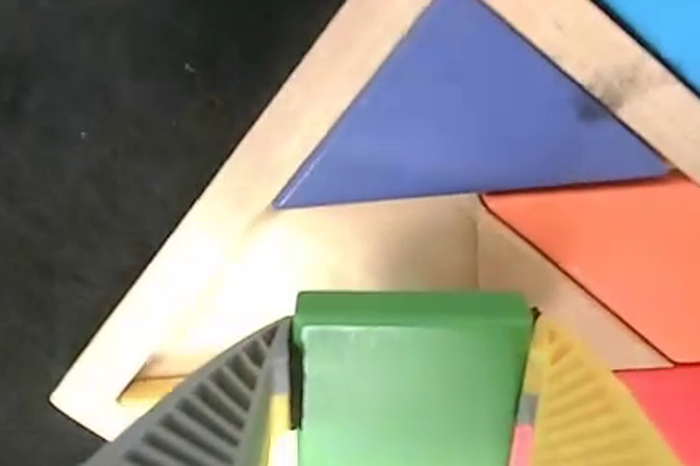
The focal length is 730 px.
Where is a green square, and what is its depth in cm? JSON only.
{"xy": [412, 373], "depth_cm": 11.4}
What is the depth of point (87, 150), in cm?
13.0
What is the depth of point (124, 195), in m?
0.133
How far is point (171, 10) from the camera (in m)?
0.120
